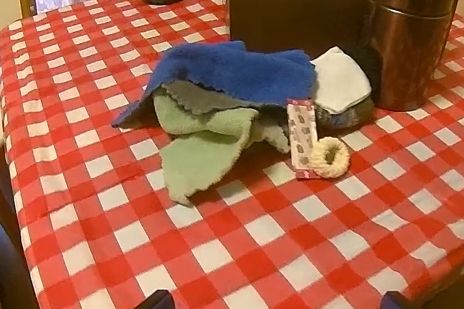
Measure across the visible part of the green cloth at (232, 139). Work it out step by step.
Actual span ~ 13.3 cm
Endpoints: (161, 149), (284, 132)
Span in the image = sqrt((284 - 161)**2 + (149 - 132)**2) = 124 px
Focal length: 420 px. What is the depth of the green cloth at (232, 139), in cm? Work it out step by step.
Distance = focal length * actual span / span in the image = 420 * 13.3 / 124 = 45.0 cm
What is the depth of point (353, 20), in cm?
55.5
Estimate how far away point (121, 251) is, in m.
0.359
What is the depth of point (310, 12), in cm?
53.7
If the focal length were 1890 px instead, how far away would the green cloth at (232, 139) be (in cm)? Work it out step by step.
Distance = focal length * actual span / span in the image = 1890 * 13.3 / 124 = 202.7 cm
